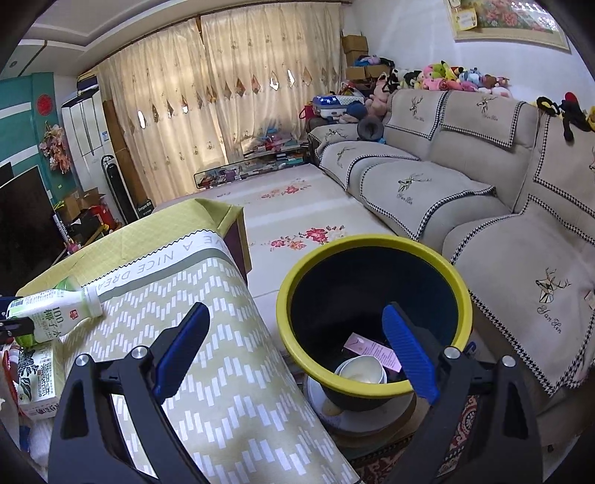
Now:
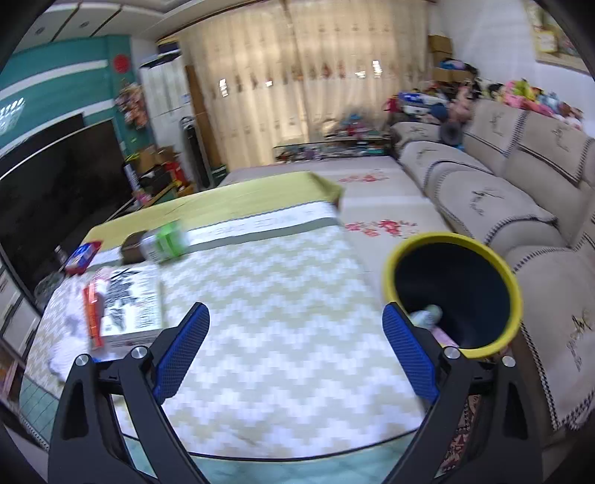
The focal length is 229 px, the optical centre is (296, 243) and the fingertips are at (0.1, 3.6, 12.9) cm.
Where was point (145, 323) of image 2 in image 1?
[45, 391]
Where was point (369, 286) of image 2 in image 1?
[244, 329]
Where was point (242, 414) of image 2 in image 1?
out of view
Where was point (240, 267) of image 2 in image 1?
[119, 323]
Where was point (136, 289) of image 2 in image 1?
[37, 357]
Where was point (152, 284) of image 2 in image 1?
[49, 350]
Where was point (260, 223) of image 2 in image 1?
[142, 268]
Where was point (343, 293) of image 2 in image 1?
[210, 345]
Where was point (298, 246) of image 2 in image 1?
[172, 289]
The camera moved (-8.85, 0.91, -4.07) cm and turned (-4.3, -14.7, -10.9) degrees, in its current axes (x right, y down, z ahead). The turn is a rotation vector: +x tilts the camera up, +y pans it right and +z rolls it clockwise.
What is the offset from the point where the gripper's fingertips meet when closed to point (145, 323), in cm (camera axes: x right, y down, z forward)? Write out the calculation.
In image 1: (45, 391)
Lens distortion: too large to triangulate
Depth ≈ 18.4 cm
Right of the camera ≈ -15.2 cm
Down from the camera ≈ 8.0 cm
From the fingertips = (right, down, depth) − fingertips = (-15.2, 8.0, 18.4) − (0.1, 3.6, 12.9) = (-15.3, 4.4, 5.5) cm
Between the fingers? no
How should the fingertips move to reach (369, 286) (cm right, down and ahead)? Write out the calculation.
In image 1: (244, 329)
Lens distortion: too large to triangulate
Depth ≈ 23.4 cm
Right of the camera ≈ 7.9 cm
Down from the camera ≈ 4.6 cm
From the fingertips = (right, down, depth) − fingertips = (7.9, 4.6, 23.4) − (0.1, 3.6, 12.9) = (7.8, 1.0, 10.5) cm
Between the fingers? no
